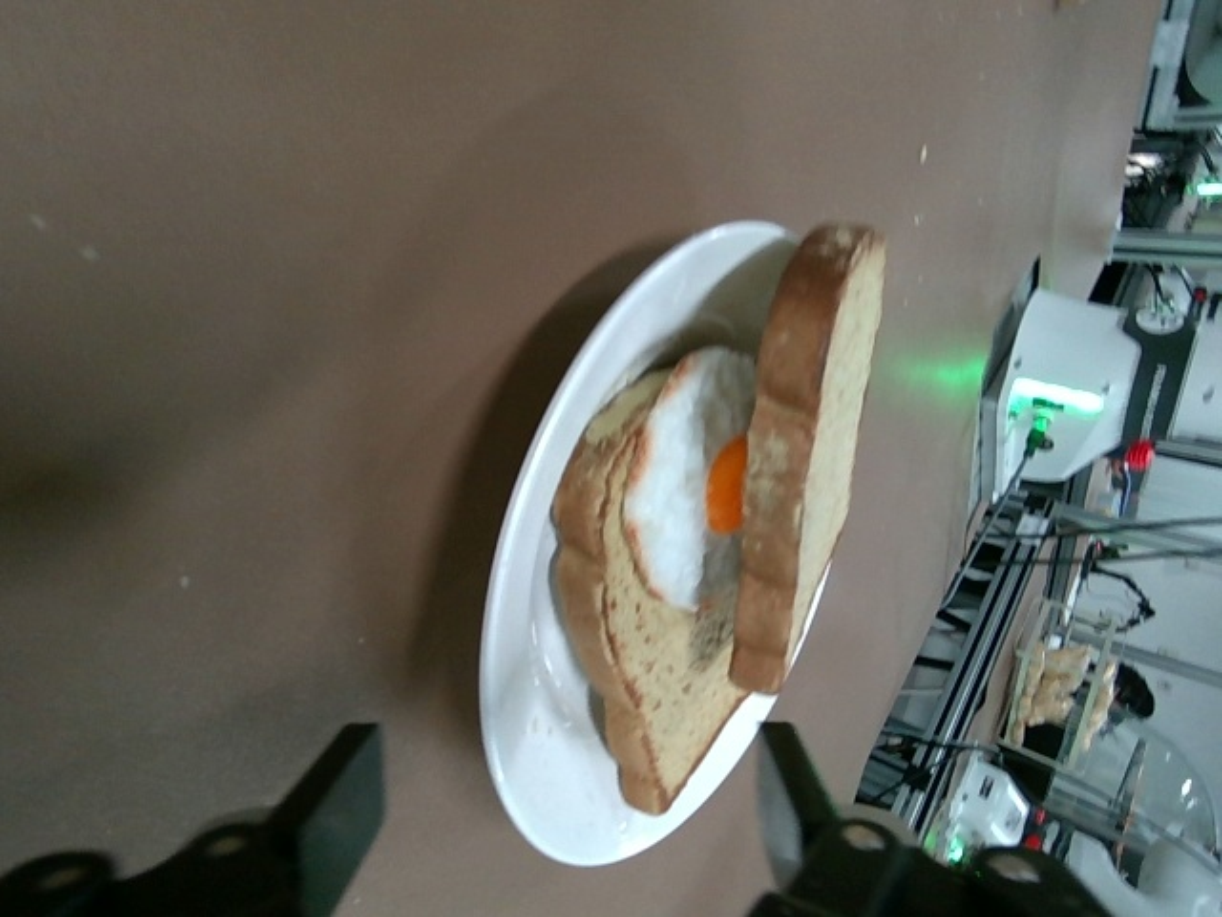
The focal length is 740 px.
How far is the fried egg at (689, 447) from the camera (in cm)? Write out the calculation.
Real span ≈ 8.6 cm
Edge pixels: (675, 605), (698, 350)
Span in pixels = sqrt((698 - 675)^2 + (605 - 350)^2) = 256 px
Distance from the camera = focal length * real span / span in pixels = 740 * 8.6 / 256 = 24.9 cm
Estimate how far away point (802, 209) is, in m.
0.330
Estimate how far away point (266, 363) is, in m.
0.154
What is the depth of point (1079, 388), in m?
0.677
